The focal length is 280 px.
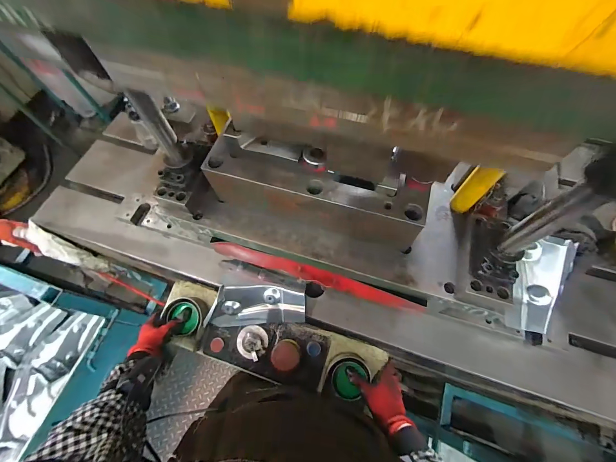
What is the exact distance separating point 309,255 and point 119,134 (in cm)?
77.3

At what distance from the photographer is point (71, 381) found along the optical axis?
79.0 centimetres

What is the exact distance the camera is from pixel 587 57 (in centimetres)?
12.3

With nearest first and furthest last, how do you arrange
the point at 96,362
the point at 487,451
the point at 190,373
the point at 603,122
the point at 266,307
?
the point at 603,122 < the point at 266,307 < the point at 487,451 < the point at 96,362 < the point at 190,373

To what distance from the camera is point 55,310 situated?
1.01 metres

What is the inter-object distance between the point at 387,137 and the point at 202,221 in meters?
0.43

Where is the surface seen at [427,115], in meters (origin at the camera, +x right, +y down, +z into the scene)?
(0.090, -0.087, 0.211)

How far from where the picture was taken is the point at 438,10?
125 millimetres

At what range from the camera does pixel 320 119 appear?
24.6cm

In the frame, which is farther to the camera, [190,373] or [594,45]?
[190,373]

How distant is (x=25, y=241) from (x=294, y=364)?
78.8 cm

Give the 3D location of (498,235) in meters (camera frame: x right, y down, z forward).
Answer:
(0.292, 0.007, 0.430)

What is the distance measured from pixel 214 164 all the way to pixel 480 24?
0.43 metres

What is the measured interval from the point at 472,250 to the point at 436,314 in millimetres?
169

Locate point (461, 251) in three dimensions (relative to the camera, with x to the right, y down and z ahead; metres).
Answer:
(0.274, 0.037, 0.503)

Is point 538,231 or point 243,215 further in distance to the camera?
point 243,215

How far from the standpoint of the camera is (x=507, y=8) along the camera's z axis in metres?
0.12

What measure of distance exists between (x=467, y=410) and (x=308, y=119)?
182.5cm

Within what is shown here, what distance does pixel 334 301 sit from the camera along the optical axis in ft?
1.98

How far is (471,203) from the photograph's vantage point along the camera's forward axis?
0.52 meters

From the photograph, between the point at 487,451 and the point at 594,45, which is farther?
the point at 487,451

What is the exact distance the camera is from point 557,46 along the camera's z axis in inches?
4.86

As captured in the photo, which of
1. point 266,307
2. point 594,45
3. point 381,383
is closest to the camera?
point 594,45
